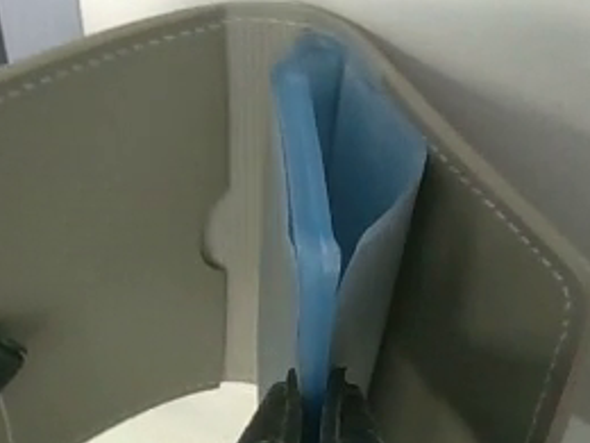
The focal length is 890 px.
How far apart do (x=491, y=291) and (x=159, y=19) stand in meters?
0.074

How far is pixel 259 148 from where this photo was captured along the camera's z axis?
0.177 meters

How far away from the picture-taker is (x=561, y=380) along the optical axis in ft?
0.388

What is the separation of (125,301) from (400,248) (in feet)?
0.221

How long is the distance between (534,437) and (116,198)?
87mm

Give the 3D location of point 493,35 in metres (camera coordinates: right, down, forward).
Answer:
(0.032, -0.029, 0.142)

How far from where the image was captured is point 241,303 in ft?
0.671

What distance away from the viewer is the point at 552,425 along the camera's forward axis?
0.122 meters

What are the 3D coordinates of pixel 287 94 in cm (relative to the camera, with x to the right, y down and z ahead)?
(-0.1, -2.1, 14.7)

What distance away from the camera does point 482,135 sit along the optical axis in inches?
5.95

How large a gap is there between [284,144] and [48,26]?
116 mm

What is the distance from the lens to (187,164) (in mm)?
174

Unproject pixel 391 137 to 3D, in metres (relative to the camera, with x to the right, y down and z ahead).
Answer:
(0.016, -0.013, 0.143)

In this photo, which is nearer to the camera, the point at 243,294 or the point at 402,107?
the point at 402,107

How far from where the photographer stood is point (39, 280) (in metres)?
0.169

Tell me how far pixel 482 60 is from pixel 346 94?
0.023m

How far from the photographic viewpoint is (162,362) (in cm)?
20.2

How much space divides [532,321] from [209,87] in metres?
0.076

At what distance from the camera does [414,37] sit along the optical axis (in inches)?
6.01
